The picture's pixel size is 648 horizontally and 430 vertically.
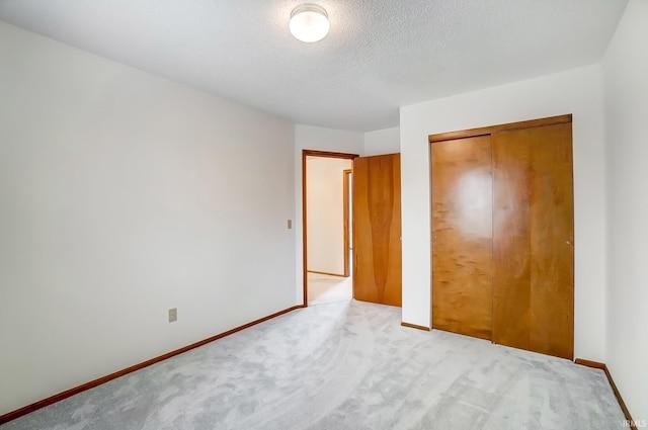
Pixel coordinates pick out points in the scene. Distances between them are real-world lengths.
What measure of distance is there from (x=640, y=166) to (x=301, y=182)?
3.16m

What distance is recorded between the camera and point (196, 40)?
199 centimetres

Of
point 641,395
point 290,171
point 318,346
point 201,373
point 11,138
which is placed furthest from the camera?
point 290,171

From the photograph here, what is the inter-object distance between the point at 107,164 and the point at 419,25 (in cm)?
237

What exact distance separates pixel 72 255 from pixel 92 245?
0.43 feet

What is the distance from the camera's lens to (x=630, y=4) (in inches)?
64.3

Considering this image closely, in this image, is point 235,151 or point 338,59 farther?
point 235,151

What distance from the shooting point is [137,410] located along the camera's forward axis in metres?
1.90

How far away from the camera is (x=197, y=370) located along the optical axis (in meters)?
2.37

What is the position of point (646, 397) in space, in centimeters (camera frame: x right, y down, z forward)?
(158, 89, 149)

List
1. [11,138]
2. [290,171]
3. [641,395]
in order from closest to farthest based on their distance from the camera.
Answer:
[641,395]
[11,138]
[290,171]

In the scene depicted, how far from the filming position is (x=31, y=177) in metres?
1.93

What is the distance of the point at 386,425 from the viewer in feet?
5.68

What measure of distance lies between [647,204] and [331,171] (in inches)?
184

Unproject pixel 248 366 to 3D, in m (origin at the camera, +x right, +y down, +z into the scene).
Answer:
(-0.60, 1.21, 2.42)

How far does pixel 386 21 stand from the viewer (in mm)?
1793

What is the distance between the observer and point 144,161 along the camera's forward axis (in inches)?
97.5

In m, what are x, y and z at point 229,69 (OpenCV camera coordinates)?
(-0.75, -1.16, 2.41)

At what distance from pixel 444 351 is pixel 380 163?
93.3 inches

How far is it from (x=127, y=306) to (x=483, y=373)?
278cm

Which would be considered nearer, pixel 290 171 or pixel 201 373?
pixel 201 373

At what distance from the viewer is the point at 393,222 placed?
3.98 m

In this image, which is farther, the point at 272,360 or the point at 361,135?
the point at 361,135
